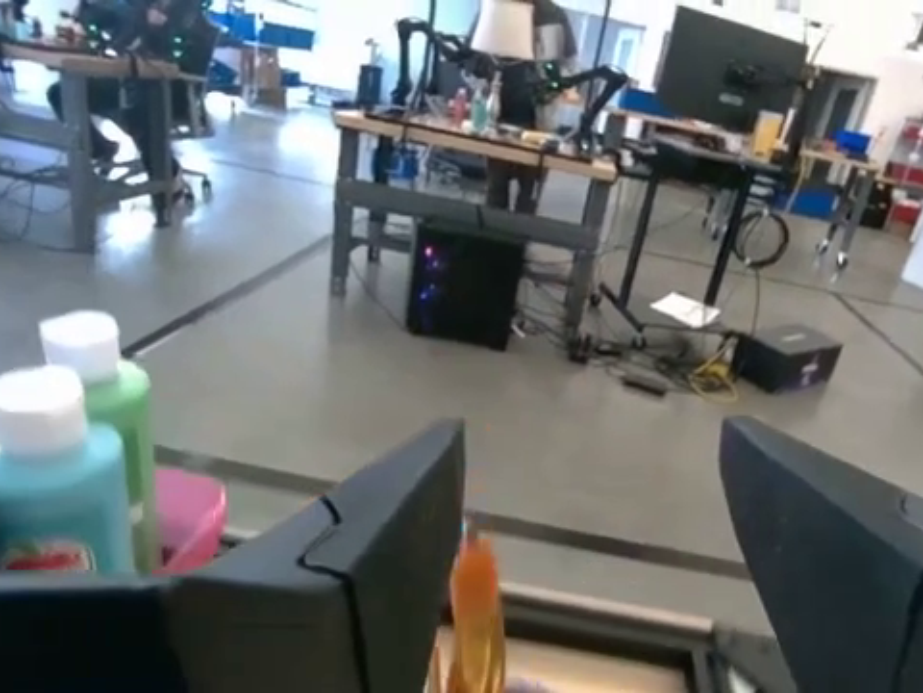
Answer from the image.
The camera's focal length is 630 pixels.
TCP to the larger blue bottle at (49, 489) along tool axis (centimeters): 9.5
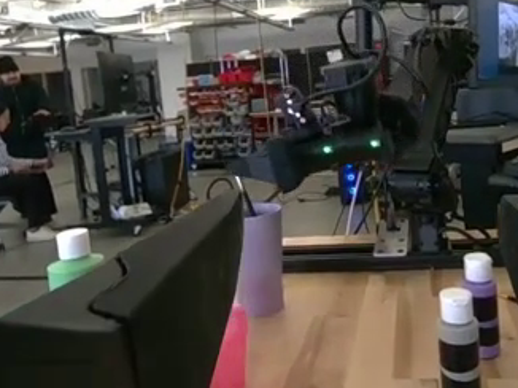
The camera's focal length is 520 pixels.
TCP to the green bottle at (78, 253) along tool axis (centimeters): 30.5
